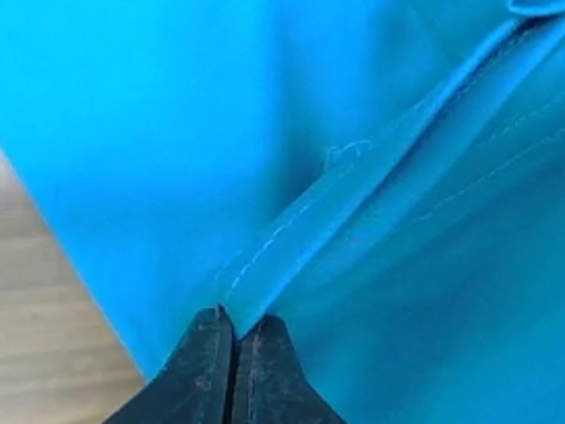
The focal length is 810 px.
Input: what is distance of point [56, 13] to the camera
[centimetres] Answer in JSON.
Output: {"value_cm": 20.1}
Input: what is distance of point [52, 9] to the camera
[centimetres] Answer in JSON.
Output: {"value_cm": 20.1}
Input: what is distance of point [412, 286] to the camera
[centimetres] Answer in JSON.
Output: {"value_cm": 20.8}
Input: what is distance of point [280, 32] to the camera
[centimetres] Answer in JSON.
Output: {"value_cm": 20.2}
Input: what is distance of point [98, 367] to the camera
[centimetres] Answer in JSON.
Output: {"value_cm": 21.1}
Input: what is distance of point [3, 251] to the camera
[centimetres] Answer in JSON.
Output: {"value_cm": 20.6}
